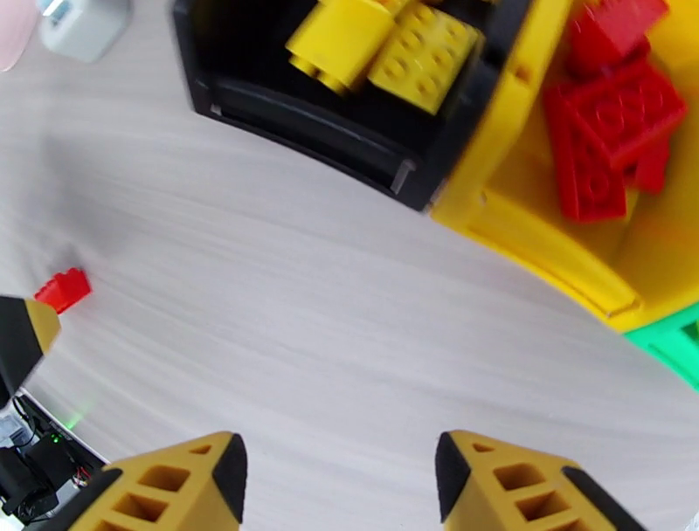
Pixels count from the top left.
[request] Could you estimate how far the yellow bin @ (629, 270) is from the camera, in m?
[reply] Roughly 0.143 m
[request] can u tell if the yellow bin is left or right of gripper
[reply] Right
[request] On which side, left or right, of the fingers is the small white box @ (88, 26)?
[reply] Left
[request] Tell me the distance from the viewpoint to the small white box @ (88, 26). Use m.
[reply] Roughly 0.147 m
